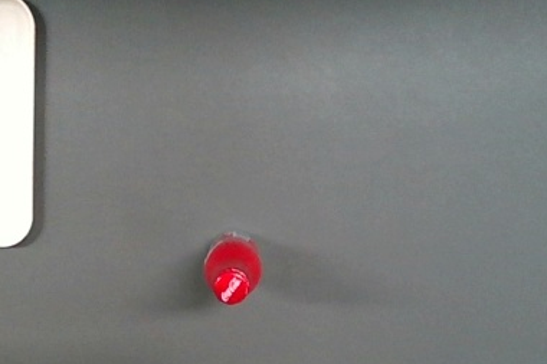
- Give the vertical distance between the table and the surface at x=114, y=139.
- Roughly 0.000 meters.
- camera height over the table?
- Roughly 0.593 meters.
